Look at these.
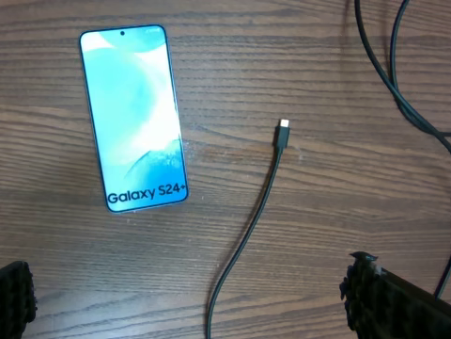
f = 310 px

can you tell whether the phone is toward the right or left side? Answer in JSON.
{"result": "left"}
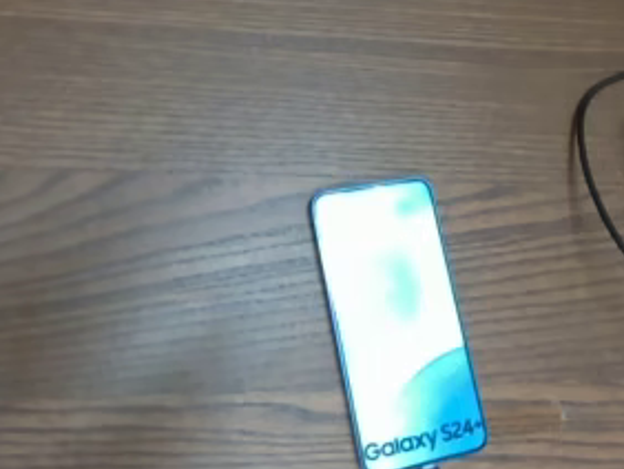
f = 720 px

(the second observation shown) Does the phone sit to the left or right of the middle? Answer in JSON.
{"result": "right"}
